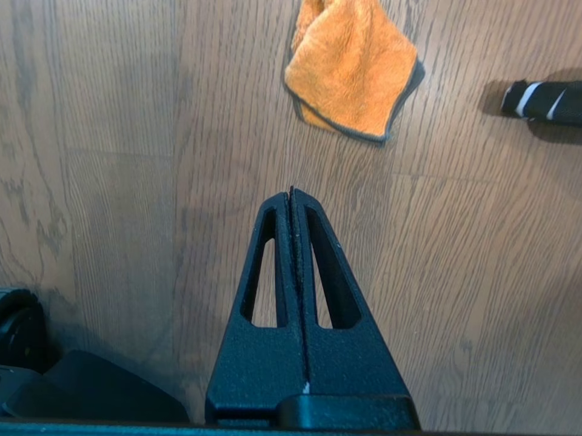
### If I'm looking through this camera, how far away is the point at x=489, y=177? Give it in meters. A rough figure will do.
0.48 m

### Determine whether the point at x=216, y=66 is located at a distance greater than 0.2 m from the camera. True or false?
True

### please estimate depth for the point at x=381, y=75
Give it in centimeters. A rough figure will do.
41 cm

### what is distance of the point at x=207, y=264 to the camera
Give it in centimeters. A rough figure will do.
49 cm

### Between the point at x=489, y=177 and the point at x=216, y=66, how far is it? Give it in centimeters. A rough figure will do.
34 cm

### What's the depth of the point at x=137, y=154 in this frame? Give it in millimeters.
442 mm

